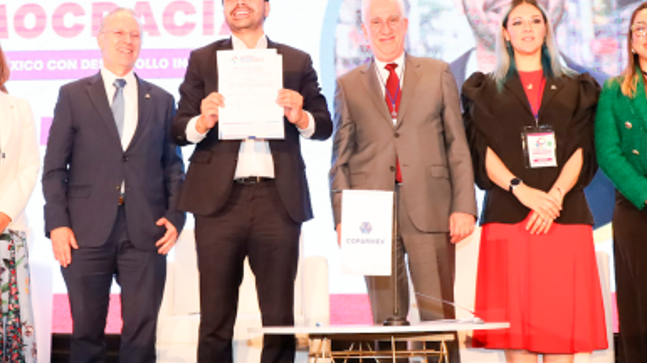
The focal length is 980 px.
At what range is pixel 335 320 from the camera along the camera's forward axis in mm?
4863

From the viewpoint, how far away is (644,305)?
12.0ft

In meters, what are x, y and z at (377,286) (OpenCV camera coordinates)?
(0.19, 0.38, 3.59)

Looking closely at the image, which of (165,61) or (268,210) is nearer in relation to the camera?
(268,210)

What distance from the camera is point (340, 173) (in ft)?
12.3

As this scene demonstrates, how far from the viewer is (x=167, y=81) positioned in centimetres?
494

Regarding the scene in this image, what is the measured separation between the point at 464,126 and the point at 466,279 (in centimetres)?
74

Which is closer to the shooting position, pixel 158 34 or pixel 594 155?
pixel 594 155

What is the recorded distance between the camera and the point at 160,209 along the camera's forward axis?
3762 mm

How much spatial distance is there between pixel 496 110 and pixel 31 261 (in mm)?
2111

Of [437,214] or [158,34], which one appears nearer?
[437,214]

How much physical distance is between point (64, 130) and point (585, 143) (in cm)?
198

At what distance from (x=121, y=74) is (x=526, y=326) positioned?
1.81 metres

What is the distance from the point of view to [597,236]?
4926mm

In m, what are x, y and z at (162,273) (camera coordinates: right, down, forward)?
(-0.62, 0.35, 3.78)

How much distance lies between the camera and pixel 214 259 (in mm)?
3531

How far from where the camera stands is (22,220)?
13.6 ft

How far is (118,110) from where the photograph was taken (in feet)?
12.5

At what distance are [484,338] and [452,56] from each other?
1700 mm

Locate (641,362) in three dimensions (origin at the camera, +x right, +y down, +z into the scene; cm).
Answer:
(113, 64, 366)

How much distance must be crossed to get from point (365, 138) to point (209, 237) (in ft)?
2.31
